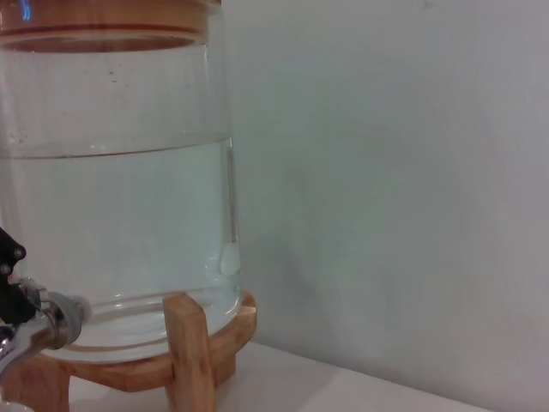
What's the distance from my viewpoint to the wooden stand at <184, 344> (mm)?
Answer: 285
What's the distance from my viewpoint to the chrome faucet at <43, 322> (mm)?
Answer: 292
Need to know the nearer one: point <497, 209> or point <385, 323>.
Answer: point <497, 209>
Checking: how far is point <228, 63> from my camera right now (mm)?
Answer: 482
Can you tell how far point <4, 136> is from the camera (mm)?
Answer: 302
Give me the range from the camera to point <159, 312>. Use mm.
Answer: 328
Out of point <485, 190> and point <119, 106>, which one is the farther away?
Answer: point <485, 190>
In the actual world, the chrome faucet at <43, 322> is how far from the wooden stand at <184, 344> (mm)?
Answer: 81
